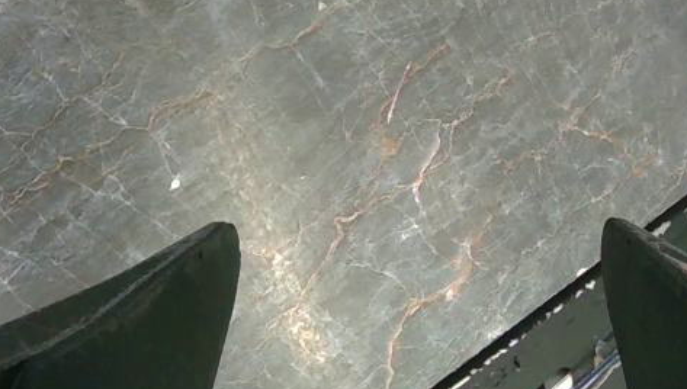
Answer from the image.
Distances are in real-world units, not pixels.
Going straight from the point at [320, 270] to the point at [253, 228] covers 4.1 cm.
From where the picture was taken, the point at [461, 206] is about 34.8 cm away.
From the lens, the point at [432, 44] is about 32.9 cm away.
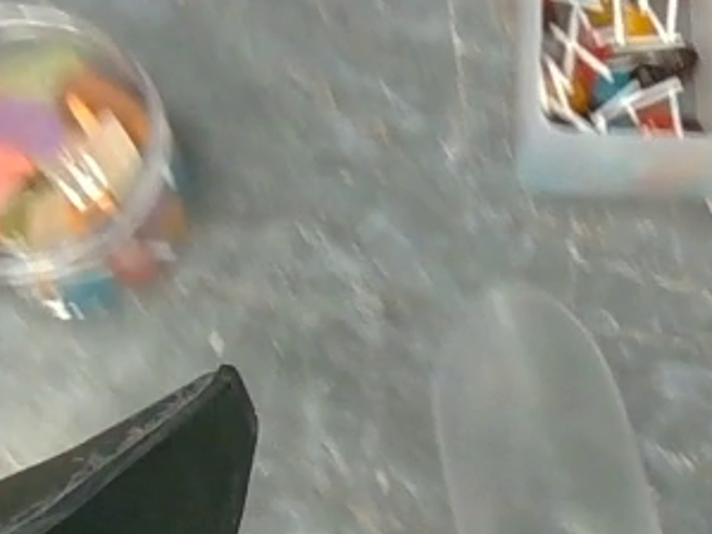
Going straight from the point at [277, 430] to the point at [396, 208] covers 8.8 cm.
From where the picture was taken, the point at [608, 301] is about 36.5 cm away.
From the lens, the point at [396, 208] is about 37.6 cm away.
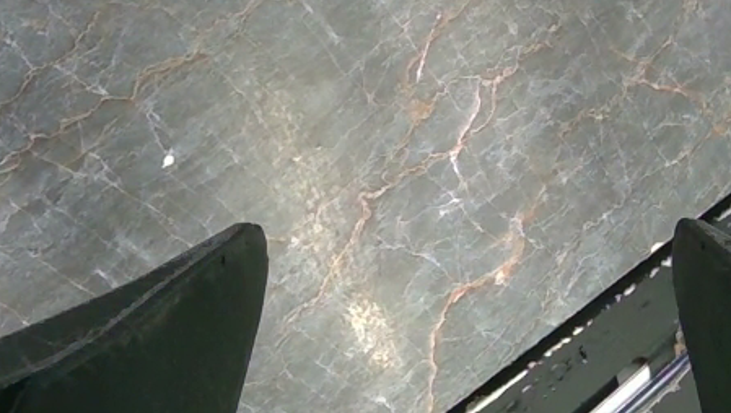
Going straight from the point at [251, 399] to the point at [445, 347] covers 8.9 cm.
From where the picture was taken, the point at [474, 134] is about 32.4 cm away.
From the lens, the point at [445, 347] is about 33.1 cm away.
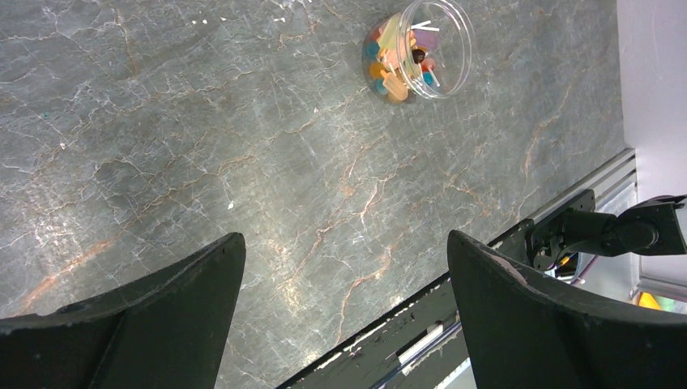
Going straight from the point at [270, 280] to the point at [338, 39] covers 21.4 cm.
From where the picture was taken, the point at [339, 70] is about 30.7 cm away.
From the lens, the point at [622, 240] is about 44.6 cm away.
